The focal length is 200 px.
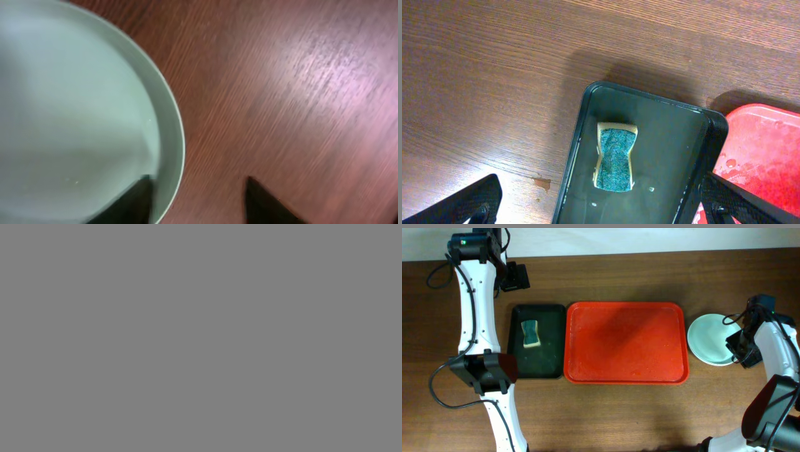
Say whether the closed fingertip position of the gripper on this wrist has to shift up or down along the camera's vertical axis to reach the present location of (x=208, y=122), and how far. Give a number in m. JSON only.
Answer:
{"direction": "up", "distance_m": 0.026}

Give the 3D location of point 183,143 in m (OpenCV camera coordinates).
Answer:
(-0.011, 0.025, 0.159)

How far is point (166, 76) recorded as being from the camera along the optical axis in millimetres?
159

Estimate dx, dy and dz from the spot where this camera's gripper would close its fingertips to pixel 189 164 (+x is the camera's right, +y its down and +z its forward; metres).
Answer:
(-0.006, 0.011, 0.081)

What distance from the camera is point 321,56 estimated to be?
16.7 cm

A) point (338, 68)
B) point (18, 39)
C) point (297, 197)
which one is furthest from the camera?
point (297, 197)

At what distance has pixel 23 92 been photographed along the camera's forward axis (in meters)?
0.15

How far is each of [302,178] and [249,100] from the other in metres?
0.09

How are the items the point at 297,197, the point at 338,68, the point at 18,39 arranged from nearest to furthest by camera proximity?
the point at 18,39, the point at 338,68, the point at 297,197

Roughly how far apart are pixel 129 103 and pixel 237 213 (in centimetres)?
14.2

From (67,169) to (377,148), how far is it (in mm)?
281

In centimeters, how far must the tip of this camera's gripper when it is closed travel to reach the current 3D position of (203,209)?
10.9

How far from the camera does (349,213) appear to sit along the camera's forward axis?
204 millimetres

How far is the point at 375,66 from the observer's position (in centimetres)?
17.3

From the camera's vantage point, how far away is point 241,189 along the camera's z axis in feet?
0.61

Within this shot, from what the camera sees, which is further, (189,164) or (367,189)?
(367,189)

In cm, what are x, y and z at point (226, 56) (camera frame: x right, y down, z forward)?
(2.3, -4.3, 16.0)

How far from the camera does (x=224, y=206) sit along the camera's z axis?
188 millimetres

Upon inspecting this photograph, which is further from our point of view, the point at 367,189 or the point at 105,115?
the point at 367,189

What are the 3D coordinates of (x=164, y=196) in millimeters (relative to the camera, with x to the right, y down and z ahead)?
(-28, 71, 169)

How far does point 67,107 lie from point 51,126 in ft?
0.07

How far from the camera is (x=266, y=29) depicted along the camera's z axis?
0.16 meters

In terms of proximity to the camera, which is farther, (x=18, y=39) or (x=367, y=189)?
(x=367, y=189)

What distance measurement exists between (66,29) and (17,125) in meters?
0.08

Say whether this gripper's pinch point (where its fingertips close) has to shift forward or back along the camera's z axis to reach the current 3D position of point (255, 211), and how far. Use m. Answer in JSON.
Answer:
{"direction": "back", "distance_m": 0.021}

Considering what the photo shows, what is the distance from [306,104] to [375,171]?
0.10m

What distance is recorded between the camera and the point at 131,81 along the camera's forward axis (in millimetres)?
155
